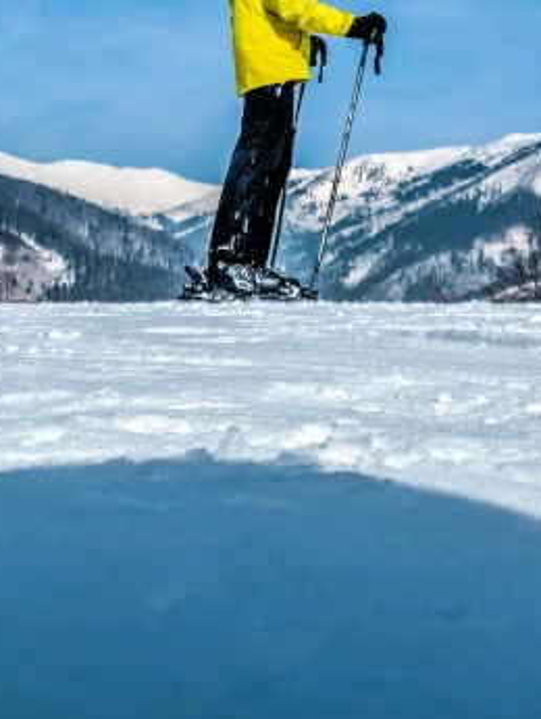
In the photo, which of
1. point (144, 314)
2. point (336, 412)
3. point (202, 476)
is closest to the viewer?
point (202, 476)

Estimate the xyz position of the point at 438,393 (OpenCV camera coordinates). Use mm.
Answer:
(476, 92, 2869)

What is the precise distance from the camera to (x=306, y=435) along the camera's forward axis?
90.5 inches

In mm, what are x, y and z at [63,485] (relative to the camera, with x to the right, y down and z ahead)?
(-390, 232, 1915)

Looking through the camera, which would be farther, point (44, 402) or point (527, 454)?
point (44, 402)

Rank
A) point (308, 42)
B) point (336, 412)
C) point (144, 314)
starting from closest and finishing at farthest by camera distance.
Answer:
point (336, 412) → point (144, 314) → point (308, 42)

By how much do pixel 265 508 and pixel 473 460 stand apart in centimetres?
52

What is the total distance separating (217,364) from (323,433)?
129 cm

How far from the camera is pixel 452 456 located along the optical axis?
2109mm

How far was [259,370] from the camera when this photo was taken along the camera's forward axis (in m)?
3.36

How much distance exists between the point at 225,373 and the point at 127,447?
3.76ft

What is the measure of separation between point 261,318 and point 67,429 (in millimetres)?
3265

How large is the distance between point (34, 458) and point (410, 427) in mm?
874

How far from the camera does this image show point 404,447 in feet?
7.14

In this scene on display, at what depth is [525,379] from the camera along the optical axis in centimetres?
313

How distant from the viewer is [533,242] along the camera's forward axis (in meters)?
30.8

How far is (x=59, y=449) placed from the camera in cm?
216

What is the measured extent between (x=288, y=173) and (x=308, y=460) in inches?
219

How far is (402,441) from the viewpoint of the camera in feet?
7.30

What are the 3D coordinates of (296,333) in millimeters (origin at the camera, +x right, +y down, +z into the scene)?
(122, -129, 4714)

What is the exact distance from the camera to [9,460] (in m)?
2.07

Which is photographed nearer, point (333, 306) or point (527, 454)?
point (527, 454)
